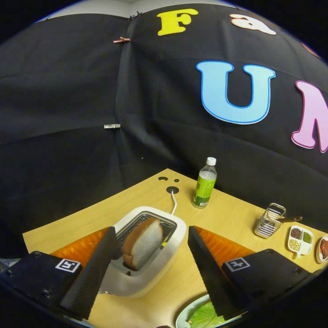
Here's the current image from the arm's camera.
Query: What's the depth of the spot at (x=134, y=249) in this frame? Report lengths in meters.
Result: 0.157 m.
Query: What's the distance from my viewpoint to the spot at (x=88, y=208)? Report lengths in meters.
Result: 0.468 m from the camera.
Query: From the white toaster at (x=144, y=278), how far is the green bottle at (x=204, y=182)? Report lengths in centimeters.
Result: Roughly 39.2 cm in a straight line.
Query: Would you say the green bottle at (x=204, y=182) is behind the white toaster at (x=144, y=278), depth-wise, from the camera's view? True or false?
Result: true
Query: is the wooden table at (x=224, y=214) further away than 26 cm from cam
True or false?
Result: true
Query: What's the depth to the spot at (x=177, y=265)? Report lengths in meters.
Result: Roughly 0.294 m.
